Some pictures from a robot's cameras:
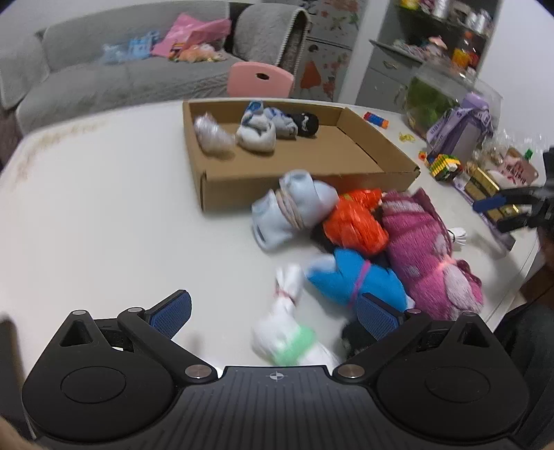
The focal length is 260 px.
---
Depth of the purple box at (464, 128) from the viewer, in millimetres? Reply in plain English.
Estimated at 408 millimetres.
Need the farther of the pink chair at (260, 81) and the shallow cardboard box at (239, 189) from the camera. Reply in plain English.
Farther: the pink chair
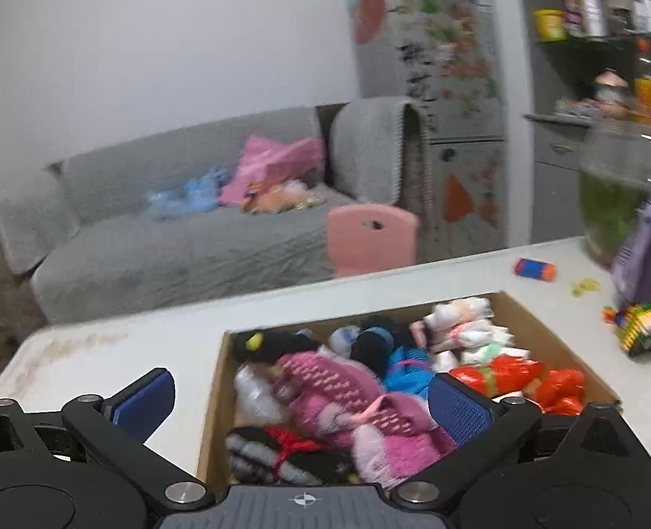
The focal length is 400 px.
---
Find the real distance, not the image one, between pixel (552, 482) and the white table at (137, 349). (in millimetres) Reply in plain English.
roughly 527 millimetres
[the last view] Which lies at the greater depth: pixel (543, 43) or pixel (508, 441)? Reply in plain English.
Pixel (543, 43) sits farther back.
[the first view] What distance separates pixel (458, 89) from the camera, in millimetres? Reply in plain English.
Maybe 453 millimetres.
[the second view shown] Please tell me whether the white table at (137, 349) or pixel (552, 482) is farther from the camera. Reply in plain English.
The white table at (137, 349) sits farther back.
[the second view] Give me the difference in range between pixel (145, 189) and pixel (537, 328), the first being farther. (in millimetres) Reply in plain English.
I'd say 1180 millimetres.
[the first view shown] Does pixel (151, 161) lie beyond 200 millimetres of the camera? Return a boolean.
true
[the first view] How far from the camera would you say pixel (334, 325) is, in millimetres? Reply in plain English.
Roughly 211 millimetres from the viewpoint.
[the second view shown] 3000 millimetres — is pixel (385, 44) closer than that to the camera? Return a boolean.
true
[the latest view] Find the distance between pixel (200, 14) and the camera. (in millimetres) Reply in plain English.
It's 1479 millimetres away.
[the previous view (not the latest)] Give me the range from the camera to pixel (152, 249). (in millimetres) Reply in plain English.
The depth is 227 millimetres.
